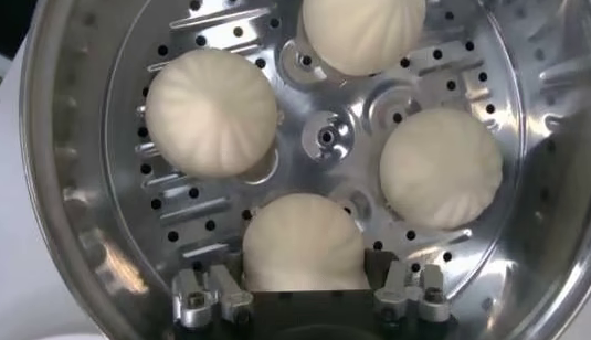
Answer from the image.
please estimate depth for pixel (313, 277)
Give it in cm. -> about 21.5 centimetres
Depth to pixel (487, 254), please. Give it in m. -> about 0.242 metres
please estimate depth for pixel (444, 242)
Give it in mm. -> about 246 millimetres
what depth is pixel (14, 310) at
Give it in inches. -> about 14.0 inches
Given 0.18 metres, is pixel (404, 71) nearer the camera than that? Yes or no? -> no
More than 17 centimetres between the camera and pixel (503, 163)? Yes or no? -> yes
